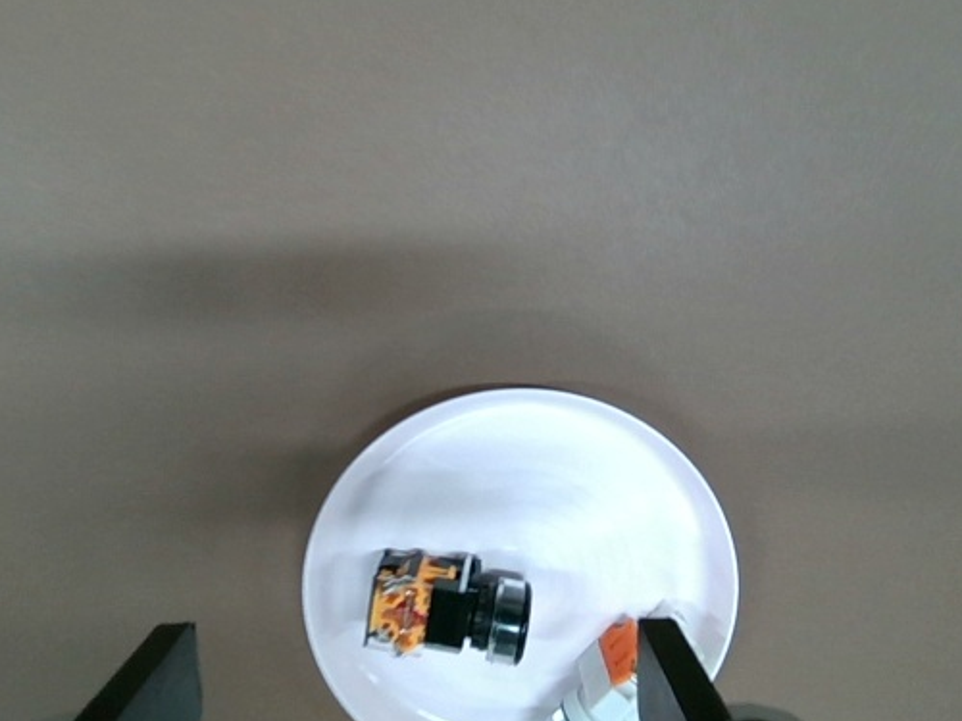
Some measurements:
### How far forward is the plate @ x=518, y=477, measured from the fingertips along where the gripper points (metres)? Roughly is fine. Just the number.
0.16

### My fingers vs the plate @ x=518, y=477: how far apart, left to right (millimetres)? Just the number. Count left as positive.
-35

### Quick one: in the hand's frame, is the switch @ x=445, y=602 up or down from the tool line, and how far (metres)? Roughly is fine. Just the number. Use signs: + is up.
-0.06

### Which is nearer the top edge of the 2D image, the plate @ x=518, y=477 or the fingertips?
the plate @ x=518, y=477

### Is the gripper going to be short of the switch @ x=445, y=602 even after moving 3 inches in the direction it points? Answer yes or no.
yes

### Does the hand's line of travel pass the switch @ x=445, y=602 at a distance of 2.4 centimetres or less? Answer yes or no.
no

